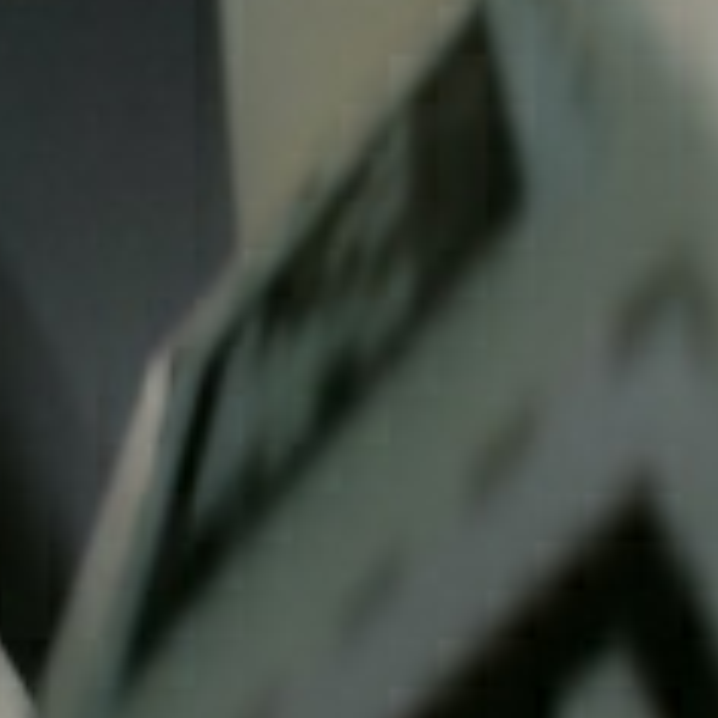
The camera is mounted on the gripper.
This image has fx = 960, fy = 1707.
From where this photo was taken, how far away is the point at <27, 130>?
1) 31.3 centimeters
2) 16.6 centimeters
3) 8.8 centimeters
2
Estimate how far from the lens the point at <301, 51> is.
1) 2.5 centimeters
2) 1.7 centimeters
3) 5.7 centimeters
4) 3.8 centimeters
3
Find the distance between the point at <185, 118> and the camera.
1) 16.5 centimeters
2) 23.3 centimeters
1
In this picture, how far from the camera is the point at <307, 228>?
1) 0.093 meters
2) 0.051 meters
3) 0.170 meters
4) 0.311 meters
2
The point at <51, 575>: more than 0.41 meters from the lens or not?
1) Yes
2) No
2
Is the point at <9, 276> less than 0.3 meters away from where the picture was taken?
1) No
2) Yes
2
